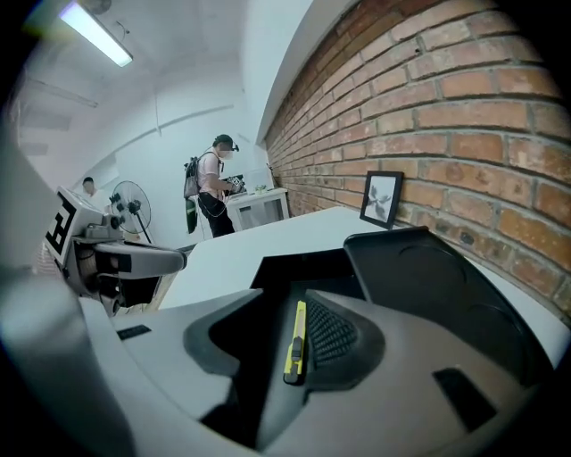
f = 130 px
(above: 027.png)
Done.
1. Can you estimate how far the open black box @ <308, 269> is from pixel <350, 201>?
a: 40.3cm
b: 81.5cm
a
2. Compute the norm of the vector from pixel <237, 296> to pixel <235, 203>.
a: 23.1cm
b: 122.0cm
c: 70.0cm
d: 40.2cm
b
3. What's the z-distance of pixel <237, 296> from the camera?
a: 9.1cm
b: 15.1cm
a
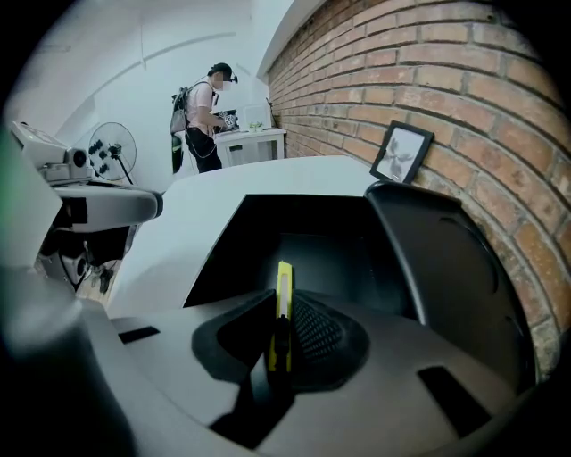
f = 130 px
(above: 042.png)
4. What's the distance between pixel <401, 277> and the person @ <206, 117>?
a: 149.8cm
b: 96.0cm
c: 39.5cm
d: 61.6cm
a
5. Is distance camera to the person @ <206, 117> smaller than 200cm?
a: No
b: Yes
b
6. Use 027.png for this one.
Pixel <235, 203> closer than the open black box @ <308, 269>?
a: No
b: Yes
a
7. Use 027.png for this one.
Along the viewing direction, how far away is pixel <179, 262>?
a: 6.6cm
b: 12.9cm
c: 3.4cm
b
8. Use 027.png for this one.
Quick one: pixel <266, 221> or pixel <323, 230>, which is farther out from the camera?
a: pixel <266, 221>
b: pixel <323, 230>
a
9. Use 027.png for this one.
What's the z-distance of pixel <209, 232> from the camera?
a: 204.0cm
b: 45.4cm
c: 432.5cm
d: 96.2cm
a
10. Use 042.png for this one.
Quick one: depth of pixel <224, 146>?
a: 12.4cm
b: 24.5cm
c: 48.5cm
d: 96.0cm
d
